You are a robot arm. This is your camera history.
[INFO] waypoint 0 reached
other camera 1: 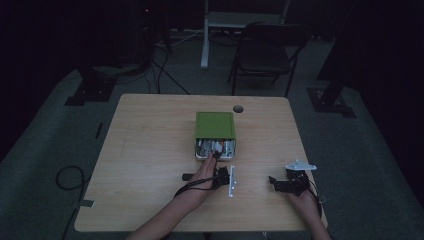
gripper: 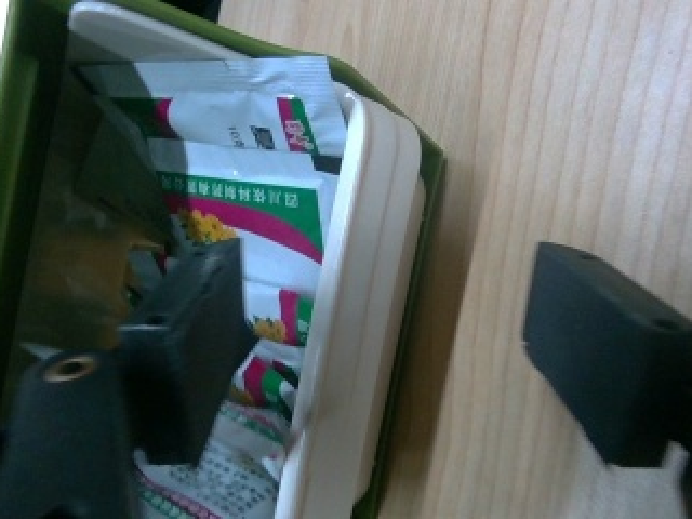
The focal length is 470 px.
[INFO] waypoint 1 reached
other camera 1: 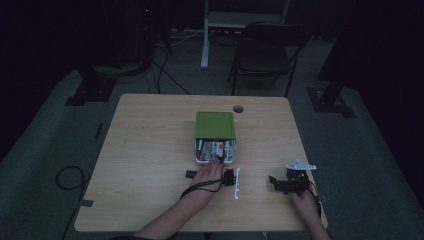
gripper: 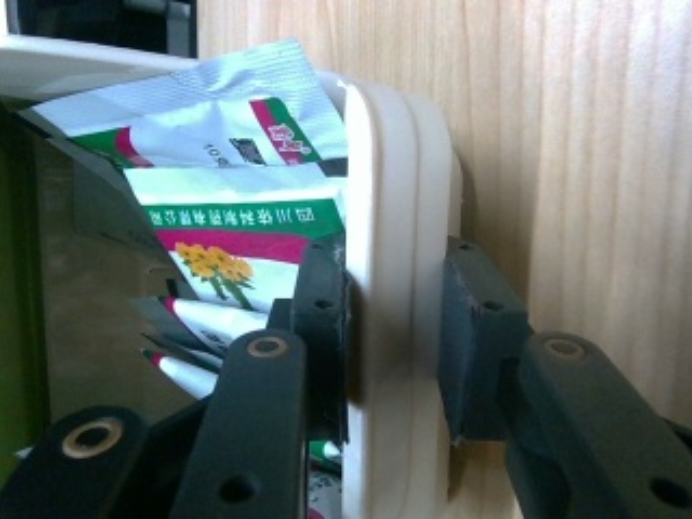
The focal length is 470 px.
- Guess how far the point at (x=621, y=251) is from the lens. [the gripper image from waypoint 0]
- 12 cm
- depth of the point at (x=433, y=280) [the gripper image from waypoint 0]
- 17 cm
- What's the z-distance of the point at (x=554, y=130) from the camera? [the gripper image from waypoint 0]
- 14 cm
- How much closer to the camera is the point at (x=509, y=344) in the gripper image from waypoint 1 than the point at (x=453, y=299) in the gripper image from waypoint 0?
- 9 cm
